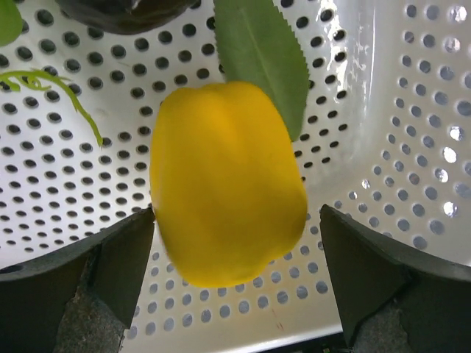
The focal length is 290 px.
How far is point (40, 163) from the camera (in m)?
0.169
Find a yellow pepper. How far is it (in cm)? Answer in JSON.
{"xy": [224, 180], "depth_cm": 11.5}
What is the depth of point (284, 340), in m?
0.151
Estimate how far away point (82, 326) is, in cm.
8.1
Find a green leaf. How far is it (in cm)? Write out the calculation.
Location: (261, 51)
Opposite edges: (225, 76), (306, 59)
Apparent size = √((306 - 225)² + (76 - 59)²) = 83 px
True size ≈ 4.2 cm
Depth = focal length · true size / apparent size = 290 · 4.2 / 83 = 14.7 cm
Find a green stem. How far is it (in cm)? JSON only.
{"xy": [69, 92], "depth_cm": 14.7}
